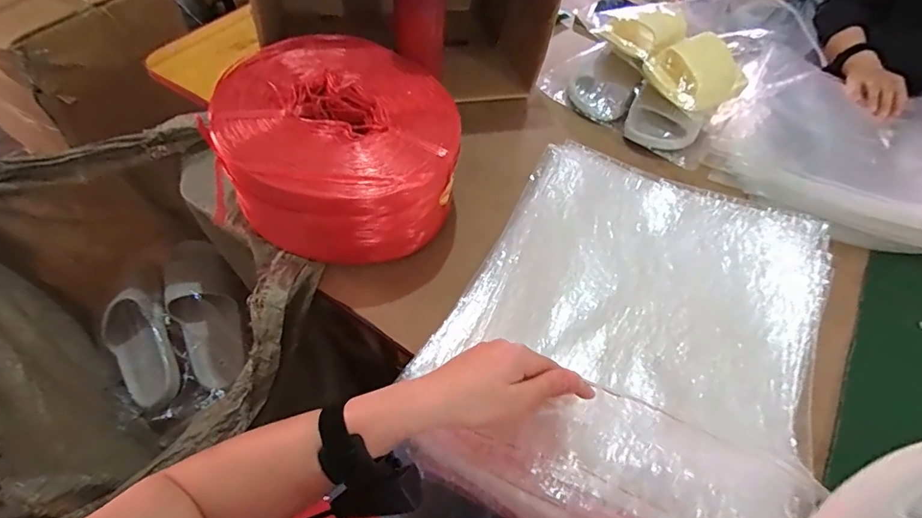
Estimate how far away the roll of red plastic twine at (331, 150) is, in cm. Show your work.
Edge pixels: (205, 138), (460, 138)
Actual size ≈ 31.6 cm
Apparent size = 460 - 205 = 255 px
Focal length ≈ 470 px
Depth = focal length · actual size / apparent size = 470 · 31.6 / 255 = 58.2 cm
